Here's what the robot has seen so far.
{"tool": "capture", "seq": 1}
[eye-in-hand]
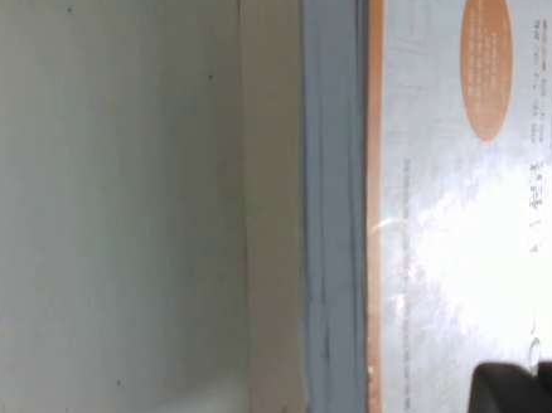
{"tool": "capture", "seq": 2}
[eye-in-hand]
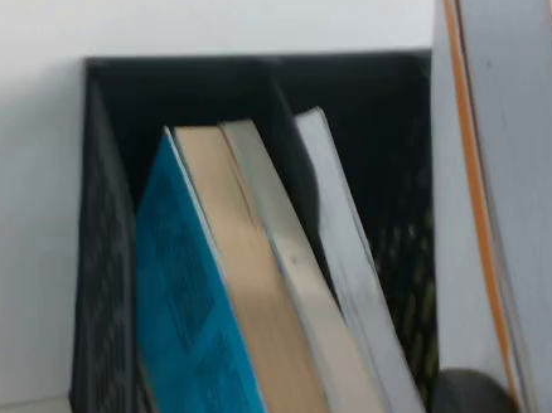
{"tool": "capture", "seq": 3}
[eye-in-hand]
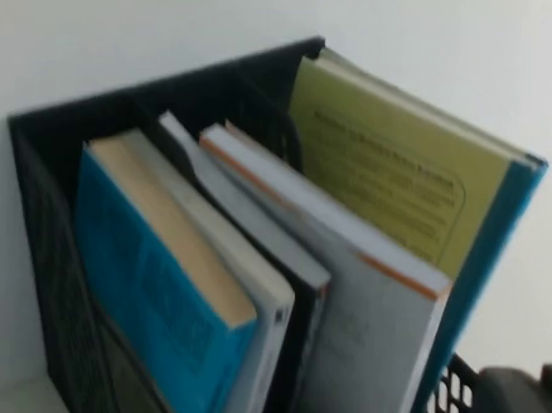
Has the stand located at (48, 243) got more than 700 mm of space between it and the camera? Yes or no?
No.

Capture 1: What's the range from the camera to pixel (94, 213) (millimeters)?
233 mm.

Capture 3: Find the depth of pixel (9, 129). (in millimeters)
489 mm.

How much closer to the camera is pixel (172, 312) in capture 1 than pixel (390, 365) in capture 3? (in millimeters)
201 mm.

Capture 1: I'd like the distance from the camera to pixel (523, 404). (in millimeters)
97 mm.

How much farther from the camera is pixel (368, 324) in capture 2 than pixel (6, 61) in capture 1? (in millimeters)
119 mm.

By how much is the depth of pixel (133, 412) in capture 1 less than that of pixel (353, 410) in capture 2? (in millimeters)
55 mm.

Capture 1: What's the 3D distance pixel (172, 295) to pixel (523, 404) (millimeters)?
175 mm.

